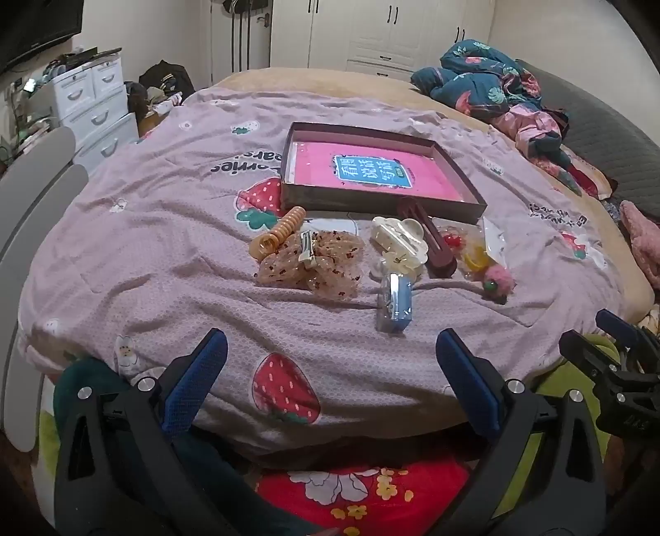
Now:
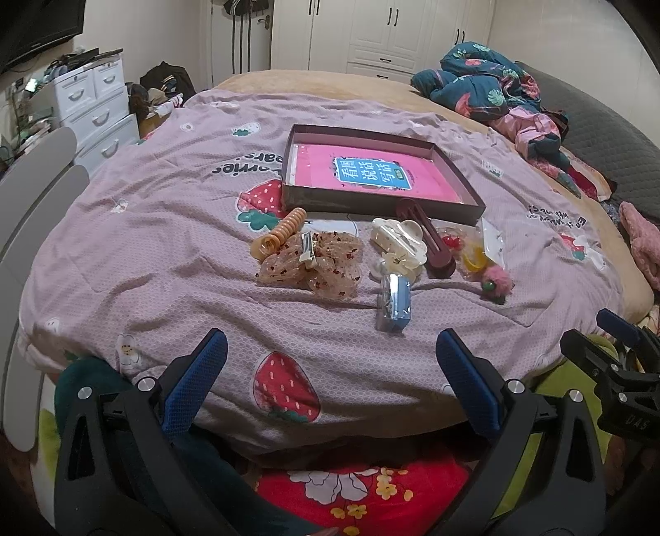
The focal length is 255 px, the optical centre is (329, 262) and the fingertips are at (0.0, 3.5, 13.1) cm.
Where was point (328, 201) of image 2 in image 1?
[328, 199]
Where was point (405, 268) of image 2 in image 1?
[406, 267]
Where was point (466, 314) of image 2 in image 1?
[467, 314]
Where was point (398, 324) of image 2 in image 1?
[398, 325]
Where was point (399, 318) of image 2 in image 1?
[400, 319]
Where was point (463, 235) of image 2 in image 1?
[464, 233]
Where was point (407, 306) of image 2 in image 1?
[408, 307]
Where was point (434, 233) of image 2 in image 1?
[436, 232]
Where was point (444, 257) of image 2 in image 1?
[445, 256]
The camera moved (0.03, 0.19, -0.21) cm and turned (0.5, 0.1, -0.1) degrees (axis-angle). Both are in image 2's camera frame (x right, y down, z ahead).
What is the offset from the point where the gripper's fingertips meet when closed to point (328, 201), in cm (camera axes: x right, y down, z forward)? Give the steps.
In image 1: (328, 199)
Lens distortion: small
Corrected for the turn = (328, 199) rotated by (-0.5, -0.1, 0.1) degrees = (328, 201)
Disparity in x = 328 - 328 = 0 px, too small to triangulate
Estimated depth ≈ 30.8 cm
Right of the camera ≈ -0.2 cm
Down from the camera ≈ -7.6 cm
Offset = (right, down, depth) - fingertips = (-0.2, -7.6, 30.8) - (0.0, 3.5, 13.1) = (-0.2, -11.1, 17.7) cm
Would the fingertips close on that exact spot? no
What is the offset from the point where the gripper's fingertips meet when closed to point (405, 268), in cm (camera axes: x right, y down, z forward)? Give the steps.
In image 1: (406, 267)
Lens distortion: small
Corrected for the turn = (406, 267) rotated by (-0.5, -0.1, 0.1) degrees = (406, 269)
Disparity in x = 406 - 405 = 1 px, too small to triangulate
Estimated depth ≈ 24.4 cm
Right of the camera ≈ 7.5 cm
Down from the camera ≈ 0.5 cm
Offset = (right, down, depth) - fingertips = (7.5, 0.5, 24.4) - (0.0, 3.5, 13.1) = (7.5, -3.0, 11.3) cm
Would the fingertips close on that exact spot? no
